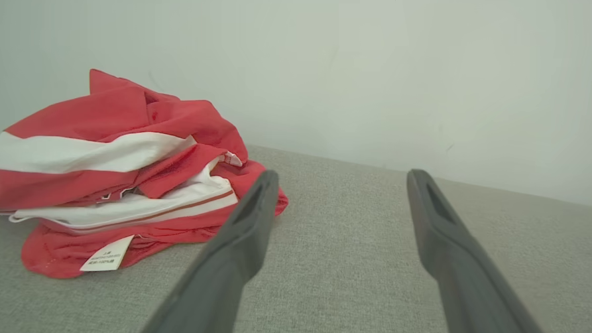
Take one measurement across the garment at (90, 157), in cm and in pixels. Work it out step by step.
Real size ≈ 14.2 cm
Endpoints: (55, 104), (153, 252)
Size in the image = √((153 − 55)² + (252 − 104)²) = 178 px
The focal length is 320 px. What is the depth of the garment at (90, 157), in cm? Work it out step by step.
Distance from the camera = focal length × real size / size in the image = 320 × 14.2 / 178 = 25.5 cm
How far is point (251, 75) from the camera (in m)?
0.59
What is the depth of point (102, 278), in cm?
23.3
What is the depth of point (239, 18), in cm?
55.2
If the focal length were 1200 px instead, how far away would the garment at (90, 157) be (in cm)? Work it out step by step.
Distance from the camera = focal length × real size / size in the image = 1200 × 14.2 / 178 = 95.7 cm
